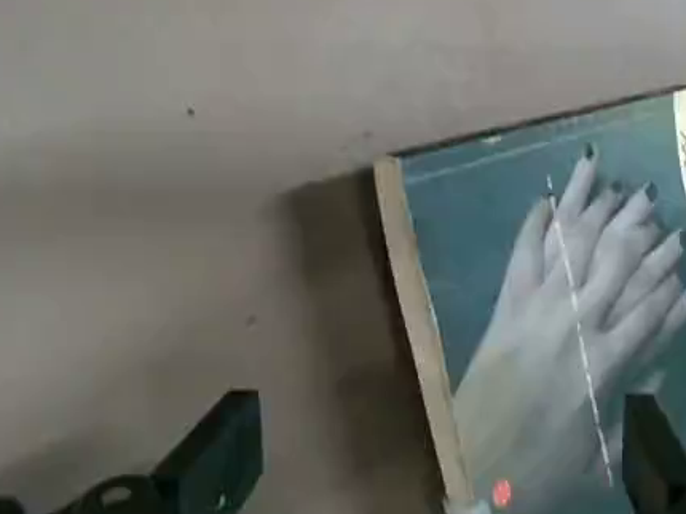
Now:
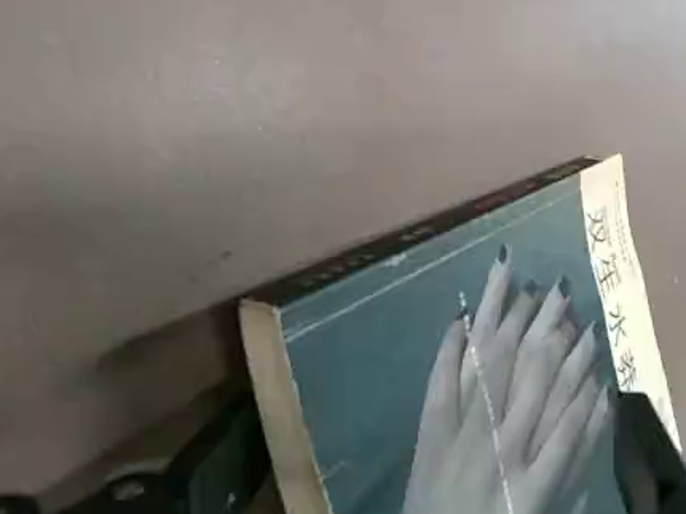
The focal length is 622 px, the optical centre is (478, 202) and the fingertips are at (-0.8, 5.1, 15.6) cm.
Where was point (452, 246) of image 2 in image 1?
[542, 138]
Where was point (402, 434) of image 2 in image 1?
[491, 274]
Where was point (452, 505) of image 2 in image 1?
[531, 343]
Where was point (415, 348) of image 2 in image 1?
[505, 212]
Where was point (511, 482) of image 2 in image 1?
[587, 341]
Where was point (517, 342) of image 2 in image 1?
[600, 228]
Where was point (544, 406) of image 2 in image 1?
[624, 287]
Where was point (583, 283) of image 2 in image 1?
[671, 193]
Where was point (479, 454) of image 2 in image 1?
[558, 310]
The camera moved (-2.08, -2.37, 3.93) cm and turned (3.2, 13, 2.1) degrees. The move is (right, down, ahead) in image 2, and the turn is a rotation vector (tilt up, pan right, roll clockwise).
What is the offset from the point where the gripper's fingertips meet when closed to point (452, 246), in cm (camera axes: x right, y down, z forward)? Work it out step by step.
Match in image 1: (542, 138)
Lens distortion: small
Without the rotation = (542, 138) rotated by (-3.2, -13, -2.1) degrees = (399, 173)
Parallax in y = 173 − 246 = -73 px
Pixels from centre = 173 − 202 = -29 px
Depth = (focal length × move down − pixels from centre × move ahead) / parallax = (622 × (-2.37) − (-29) × 3.93) / (-73) = (-1474.14 − (-113.97)) / (-73) = -1360.17 / (-73) = 18.6 cm
Right of the camera = (x − centre x) × depth / focal length = (452 − 478) × 18.6 / 622 = -0.8 cm
Down from the camera = (y − centre y) × depth / focal length = (246 − 202) × 18.6 / 622 = 1.3 cm
From the fingertips = (right, down, depth) − fingertips = (-0.8, 1.3, 18.6) − (-0.8, 5.1, 15.6) = (0.0, -3.8, 3.0) cm
Is that point where the fingertips would close? no
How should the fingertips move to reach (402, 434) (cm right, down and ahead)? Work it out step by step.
Match in image 1: (491, 274)
Lens distortion: small
Without the rotation = (491, 274) rotated by (-3.2, -13, -2.1) degrees = (351, 314)
Parallax in y = 314 − 434 = -120 px
Pixels from centre = 314 − 202 = 112 px
Depth = (focal length × move down − pixels from centre × move ahead) / parallax = (622 × (-2.37) − 112 × 3.93) / (-120) = (-1474.14 − 440.16) / (-120) = -1914.3 / (-120) = 16.0 cm
Right of the camera = (x − centre x) × depth / focal length = (402 − 478) × 16.0 / 622 = -2.0 cm
Down from the camera = (y − centre y) × depth / focal length = (434 − 202) × 16.0 / 622 = 6.0 cm
From the fingertips = (right, down, depth) − fingertips = (-2.0, 6.0, 16.0) − (-0.8, 5.1, 15.6) = (-1.2, 0.9, 0.4) cm
Is that point where the fingertips would close? yes
